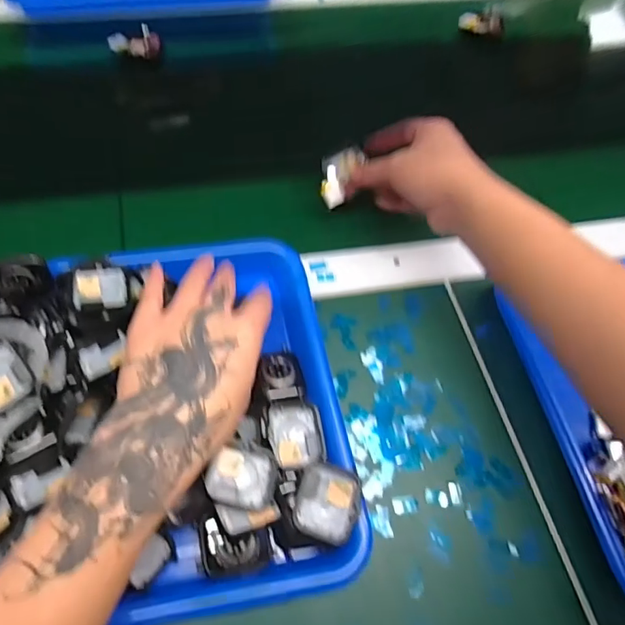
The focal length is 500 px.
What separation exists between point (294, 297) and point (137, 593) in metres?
0.222

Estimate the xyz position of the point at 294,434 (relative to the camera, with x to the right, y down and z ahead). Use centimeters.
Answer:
(-1.5, 8.5, 35.2)

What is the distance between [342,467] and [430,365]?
121 mm

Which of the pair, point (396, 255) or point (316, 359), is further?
point (396, 255)

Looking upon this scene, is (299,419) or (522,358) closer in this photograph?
(299,419)

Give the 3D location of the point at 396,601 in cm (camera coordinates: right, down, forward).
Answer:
(5.1, 18.4, 33.7)

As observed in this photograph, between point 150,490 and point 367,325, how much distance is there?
0.758ft

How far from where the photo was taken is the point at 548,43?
1.256 metres

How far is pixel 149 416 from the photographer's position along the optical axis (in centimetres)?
25.2

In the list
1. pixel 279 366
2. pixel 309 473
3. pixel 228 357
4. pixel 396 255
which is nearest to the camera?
pixel 228 357

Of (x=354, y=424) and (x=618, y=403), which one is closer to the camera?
(x=618, y=403)

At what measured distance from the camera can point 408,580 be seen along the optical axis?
33.9cm

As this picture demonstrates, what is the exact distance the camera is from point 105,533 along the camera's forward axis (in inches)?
8.93

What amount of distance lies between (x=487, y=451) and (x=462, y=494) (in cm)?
3.8

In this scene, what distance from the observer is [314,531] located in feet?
1.046

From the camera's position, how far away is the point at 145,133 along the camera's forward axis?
0.986 metres

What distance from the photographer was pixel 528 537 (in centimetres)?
36.3

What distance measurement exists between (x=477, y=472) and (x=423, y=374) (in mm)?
77

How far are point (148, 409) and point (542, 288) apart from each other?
0.255 meters

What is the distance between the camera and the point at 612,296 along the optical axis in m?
0.306

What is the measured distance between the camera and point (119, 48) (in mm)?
529

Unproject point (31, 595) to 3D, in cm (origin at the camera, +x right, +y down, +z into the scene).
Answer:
(-12.7, 12.8, 21.6)

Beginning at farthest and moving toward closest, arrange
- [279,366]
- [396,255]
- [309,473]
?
[396,255] > [279,366] > [309,473]
